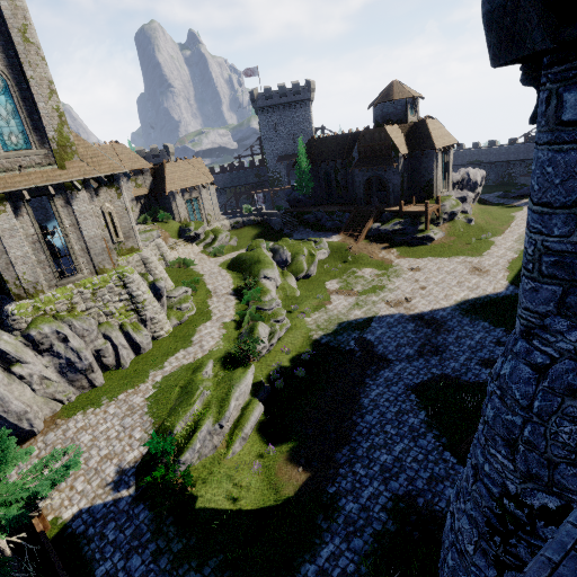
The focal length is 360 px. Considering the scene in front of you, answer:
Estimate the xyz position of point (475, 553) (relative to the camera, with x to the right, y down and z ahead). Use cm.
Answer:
(377, 537, 723)

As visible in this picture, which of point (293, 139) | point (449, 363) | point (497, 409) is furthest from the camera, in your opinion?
point (293, 139)

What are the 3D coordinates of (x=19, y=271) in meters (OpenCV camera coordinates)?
(-14.49, -0.94, 19.30)

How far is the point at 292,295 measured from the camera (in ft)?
106

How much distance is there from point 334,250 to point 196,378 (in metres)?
25.5

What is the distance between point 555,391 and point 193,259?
36.9m

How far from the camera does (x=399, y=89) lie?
44.1m

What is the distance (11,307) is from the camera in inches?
755

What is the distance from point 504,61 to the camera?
471 cm

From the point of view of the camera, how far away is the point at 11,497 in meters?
10.5

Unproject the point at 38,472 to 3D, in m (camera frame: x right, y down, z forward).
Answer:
(-8.78, 6.47, 12.46)

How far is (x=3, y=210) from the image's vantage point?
18.5 metres

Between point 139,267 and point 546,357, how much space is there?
26347 millimetres

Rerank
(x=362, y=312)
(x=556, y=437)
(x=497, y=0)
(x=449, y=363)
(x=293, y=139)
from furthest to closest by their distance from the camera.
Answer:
(x=293, y=139), (x=362, y=312), (x=449, y=363), (x=556, y=437), (x=497, y=0)

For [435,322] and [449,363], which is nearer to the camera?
[449,363]

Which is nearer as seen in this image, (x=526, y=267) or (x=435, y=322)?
(x=526, y=267)

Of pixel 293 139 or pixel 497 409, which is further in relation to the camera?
pixel 293 139

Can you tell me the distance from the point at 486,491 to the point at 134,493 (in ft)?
43.2

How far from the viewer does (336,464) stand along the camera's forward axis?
1594cm

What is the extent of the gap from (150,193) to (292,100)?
35083mm

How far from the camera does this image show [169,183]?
44291 millimetres

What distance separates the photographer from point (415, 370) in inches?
839

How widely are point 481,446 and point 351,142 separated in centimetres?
4863
